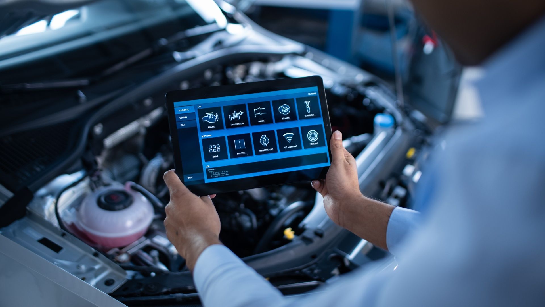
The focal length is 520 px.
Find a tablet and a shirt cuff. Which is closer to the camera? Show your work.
Tablet: at (249, 135), depth ≈ 83.4 cm
Shirt cuff: at (400, 228), depth ≈ 75.7 cm
Comparison: 75.7 < 83.4
Closer: shirt cuff
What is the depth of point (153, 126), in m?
1.134
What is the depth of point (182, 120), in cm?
80.5
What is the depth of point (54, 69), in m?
1.018
